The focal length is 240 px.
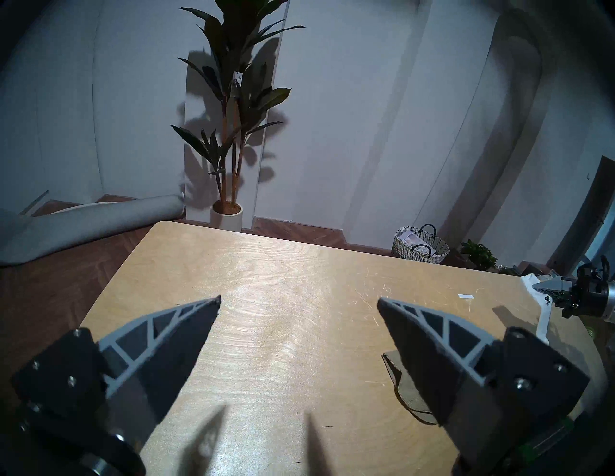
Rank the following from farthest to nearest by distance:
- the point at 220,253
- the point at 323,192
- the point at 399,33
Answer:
the point at 323,192
the point at 399,33
the point at 220,253

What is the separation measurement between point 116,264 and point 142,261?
120.6cm

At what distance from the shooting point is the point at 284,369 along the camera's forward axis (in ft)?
0.913

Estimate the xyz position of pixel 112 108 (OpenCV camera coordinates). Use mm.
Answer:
(-1354, -910, 1391)

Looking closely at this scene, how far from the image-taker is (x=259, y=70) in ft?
3.944

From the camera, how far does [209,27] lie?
886 millimetres

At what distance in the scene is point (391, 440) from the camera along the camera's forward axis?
0.227m

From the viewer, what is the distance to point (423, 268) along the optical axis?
0.526 metres

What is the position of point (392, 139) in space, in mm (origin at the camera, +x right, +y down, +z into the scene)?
(609, -653, 1517)

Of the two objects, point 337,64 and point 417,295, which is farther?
point 337,64

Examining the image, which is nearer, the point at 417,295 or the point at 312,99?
the point at 417,295

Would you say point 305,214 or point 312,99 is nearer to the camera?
point 312,99

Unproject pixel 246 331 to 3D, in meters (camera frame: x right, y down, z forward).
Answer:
(-0.076, 0.129, 0.308)

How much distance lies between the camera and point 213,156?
128.0 cm

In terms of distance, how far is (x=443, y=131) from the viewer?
4.903 ft

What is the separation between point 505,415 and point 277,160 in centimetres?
182.6

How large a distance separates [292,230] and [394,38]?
1.572 m

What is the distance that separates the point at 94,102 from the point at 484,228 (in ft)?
11.253

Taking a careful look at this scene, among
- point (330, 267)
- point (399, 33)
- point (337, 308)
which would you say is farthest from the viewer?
point (399, 33)

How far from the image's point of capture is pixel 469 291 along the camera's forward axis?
49.1 centimetres

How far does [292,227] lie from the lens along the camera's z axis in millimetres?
2031

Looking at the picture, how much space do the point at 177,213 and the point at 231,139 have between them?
77.5 cm

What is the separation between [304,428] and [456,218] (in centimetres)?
246.4
